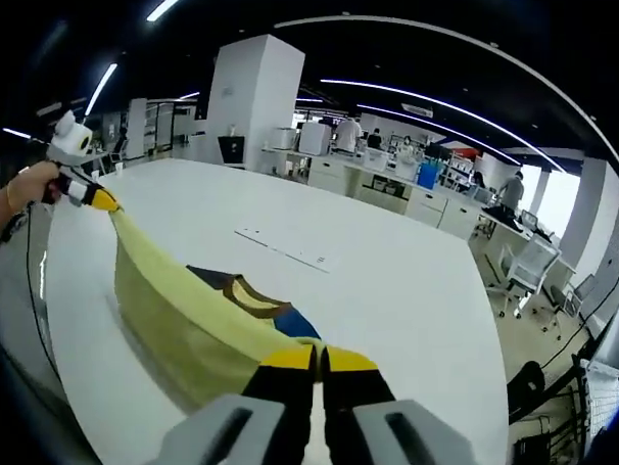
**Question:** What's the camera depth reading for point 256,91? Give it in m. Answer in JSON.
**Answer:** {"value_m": 2.45}

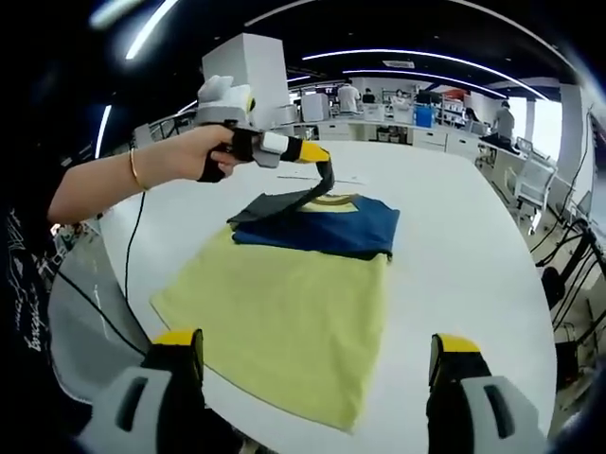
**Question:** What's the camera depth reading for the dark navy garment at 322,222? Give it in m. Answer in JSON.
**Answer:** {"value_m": 0.37}

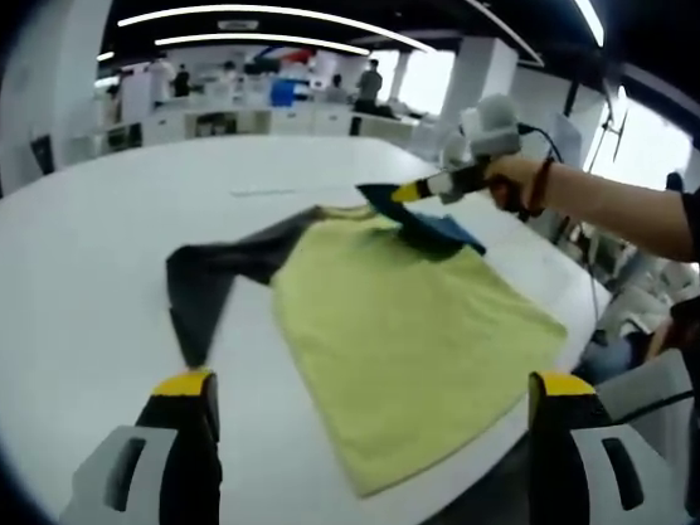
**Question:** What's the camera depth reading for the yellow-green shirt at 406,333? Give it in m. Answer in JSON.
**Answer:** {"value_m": 0.29}

